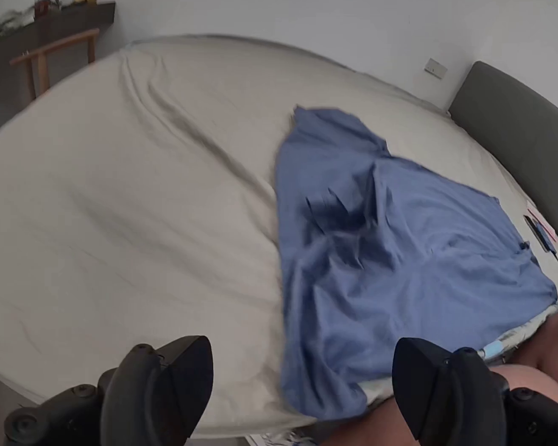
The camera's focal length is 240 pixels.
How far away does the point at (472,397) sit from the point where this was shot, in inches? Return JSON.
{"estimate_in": 1.5}
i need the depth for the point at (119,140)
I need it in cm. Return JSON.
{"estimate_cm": 30.3}
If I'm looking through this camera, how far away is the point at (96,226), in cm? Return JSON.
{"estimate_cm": 20.9}
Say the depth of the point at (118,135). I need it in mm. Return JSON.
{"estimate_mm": 310}
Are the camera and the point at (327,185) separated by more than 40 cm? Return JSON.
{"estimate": false}
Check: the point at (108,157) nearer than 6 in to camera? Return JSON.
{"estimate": false}
